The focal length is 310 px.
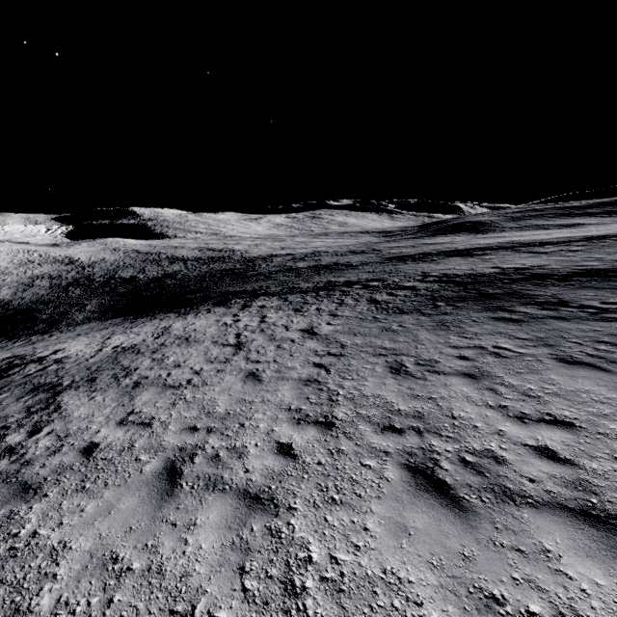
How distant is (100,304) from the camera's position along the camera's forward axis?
5066 cm

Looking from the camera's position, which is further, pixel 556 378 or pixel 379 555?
pixel 556 378

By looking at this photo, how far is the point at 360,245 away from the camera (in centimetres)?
7425

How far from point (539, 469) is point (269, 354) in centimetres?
834

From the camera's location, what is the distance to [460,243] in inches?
1756

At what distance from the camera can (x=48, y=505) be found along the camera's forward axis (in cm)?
477

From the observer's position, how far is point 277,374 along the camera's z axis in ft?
30.1

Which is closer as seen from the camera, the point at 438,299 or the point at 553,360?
the point at 553,360

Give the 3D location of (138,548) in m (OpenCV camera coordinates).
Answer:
(-2.11, 2.97, 3.82)

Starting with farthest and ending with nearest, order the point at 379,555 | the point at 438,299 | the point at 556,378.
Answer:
the point at 438,299 → the point at 556,378 → the point at 379,555

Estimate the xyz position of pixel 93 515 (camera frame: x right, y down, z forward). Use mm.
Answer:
(-3108, 2982, 4449)

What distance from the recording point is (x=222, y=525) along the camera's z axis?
4.02 metres

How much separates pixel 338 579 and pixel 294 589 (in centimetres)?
46

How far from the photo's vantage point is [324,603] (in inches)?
118

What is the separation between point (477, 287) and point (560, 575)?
15814 mm

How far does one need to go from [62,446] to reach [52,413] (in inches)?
102

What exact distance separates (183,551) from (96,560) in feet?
3.45

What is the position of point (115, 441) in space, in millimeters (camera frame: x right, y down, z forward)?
(-4060, 2785, 6480)

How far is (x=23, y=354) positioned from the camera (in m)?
21.9

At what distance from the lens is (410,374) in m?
8.05

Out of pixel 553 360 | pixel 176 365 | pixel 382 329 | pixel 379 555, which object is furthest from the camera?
pixel 382 329

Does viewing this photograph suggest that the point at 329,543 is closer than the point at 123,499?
Yes

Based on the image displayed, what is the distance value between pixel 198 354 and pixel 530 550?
1152cm
